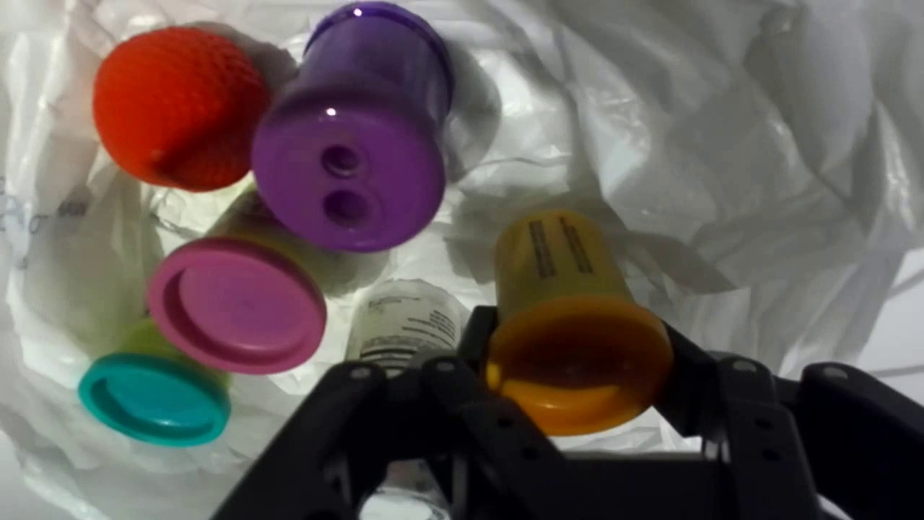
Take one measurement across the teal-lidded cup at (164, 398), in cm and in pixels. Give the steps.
Actual span ≈ 4.9 cm
Edge pixels: (105, 355), (217, 437)
Apparent span = √((217 − 105)² + (437 − 355)²) = 139 px
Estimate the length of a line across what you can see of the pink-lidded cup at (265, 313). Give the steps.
Actual span ≈ 5.0 cm
Edge pixels: (188, 243), (312, 355)
Apparent span = √((312 − 188)² + (355 − 243)²) = 167 px
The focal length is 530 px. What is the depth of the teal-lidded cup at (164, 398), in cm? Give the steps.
Depth = focal length × actual span / apparent span = 530 × 4.9 / 139 = 18.7 cm
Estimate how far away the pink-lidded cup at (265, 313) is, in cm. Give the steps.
Depth = focal length × actual span / apparent span = 530 × 5.0 / 167 = 15.9 cm
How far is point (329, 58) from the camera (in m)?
0.125
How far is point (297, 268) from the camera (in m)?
0.155
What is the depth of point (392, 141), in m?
0.115
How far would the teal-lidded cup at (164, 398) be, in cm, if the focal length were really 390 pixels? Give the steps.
Depth = focal length × actual span / apparent span = 390 × 4.9 / 139 = 13.7 cm
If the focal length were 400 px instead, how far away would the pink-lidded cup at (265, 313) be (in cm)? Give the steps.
Depth = focal length × actual span / apparent span = 400 × 5.0 / 167 = 12.0 cm
